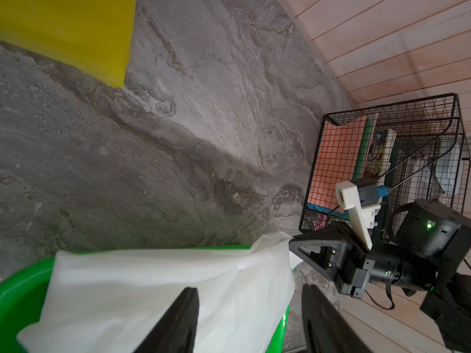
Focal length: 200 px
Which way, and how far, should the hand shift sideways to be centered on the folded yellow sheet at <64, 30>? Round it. 8 in left.
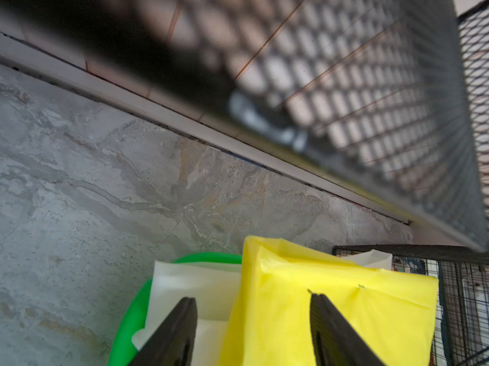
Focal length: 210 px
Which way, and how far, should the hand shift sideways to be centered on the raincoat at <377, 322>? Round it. 5 in right.
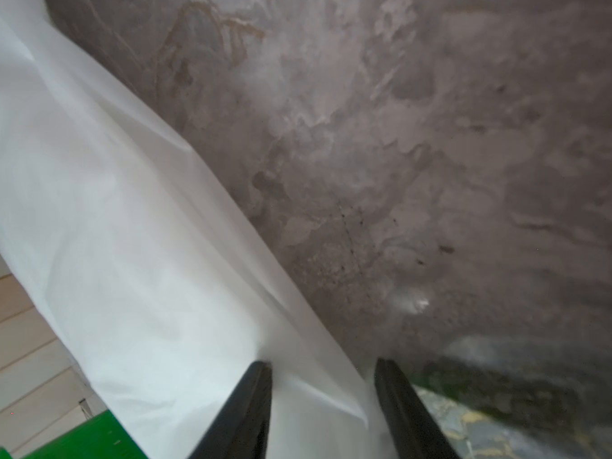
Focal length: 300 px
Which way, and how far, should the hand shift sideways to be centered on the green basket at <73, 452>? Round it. 9 in left.
